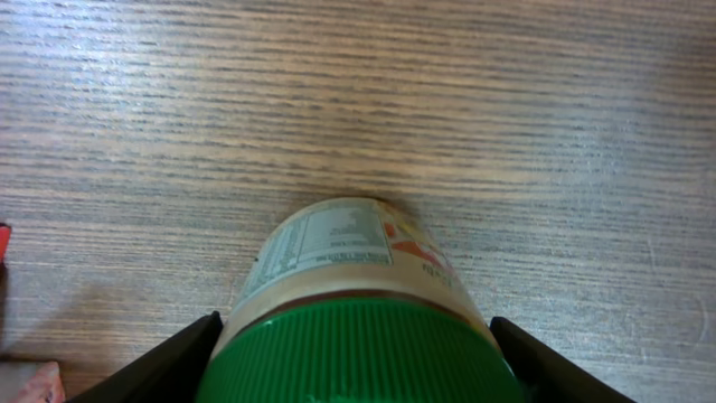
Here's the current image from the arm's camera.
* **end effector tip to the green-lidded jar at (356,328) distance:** 35 millimetres
